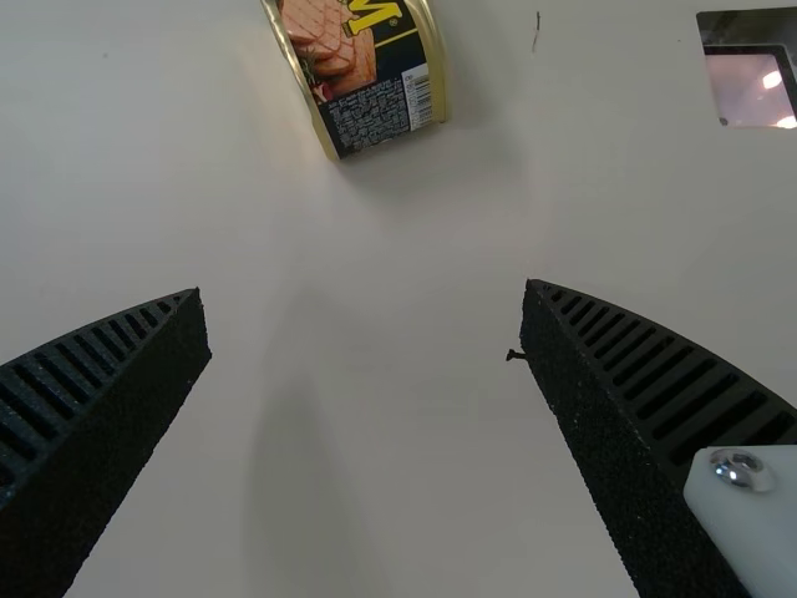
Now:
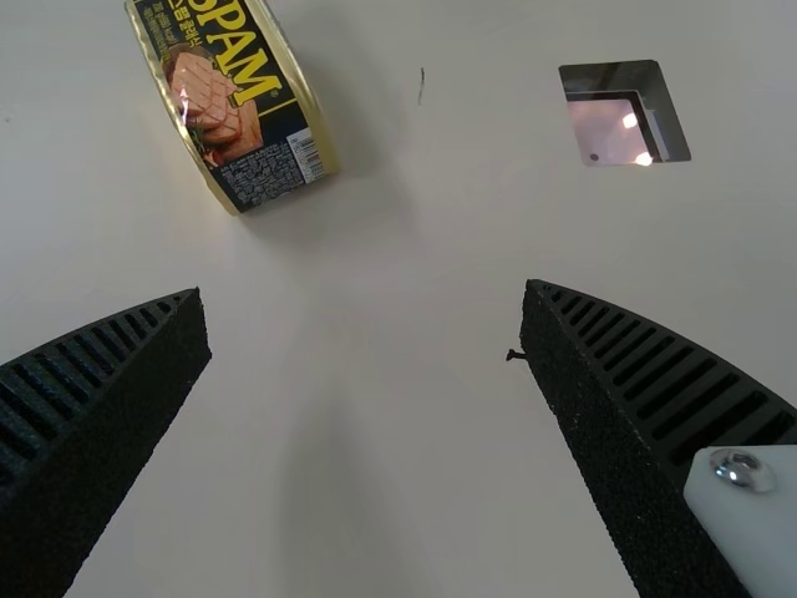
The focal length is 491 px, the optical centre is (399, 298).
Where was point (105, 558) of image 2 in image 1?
[188, 504]
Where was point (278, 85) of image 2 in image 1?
[398, 13]
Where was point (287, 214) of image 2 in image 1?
[386, 163]
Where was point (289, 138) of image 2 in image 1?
[404, 75]
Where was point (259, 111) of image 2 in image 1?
[376, 41]
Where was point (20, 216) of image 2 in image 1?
[113, 151]
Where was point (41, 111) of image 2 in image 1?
[137, 45]
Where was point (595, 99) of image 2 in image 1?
[736, 53]
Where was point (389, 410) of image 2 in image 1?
[489, 380]
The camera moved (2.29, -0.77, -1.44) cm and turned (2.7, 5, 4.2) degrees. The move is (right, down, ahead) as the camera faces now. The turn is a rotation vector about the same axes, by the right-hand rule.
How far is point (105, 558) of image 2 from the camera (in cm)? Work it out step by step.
Same point in image 1: (188, 504)
Lens distortion: small
Corrected for the turn = (188, 504) rotated by (-2.7, -5, -4.2) degrees = (148, 559)
Disparity in x = 148 − 105 = 43 px
Pixels from centre = 148 − 399 = -251 px
Depth = (focal length × move right − pixels from centre × move ahead) / disparity = (491 × 2.29 − (-251) × (-1.44)) / 43 = (1124.39 − 361.44) / 43 = 762.95 / 43 = 17.7 cm
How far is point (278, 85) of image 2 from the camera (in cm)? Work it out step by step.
Same point in image 1: (398, 13)
Lens distortion: small
Corrected for the turn = (398, 13) rotated by (-2.7, -5, -4.2) degrees = (336, 44)
Disparity in x = 336 − 278 = 58 px
Pixels from centre = 336 − 399 = -63 px
Depth = (focal length × move right − pixels from centre × move ahead) / disparity = (491 × 2.29 − (-63) × (-1.44)) / 58 = (1124.39 − 90.72) / 58 = 1033.67 / 58 = 17.8 cm
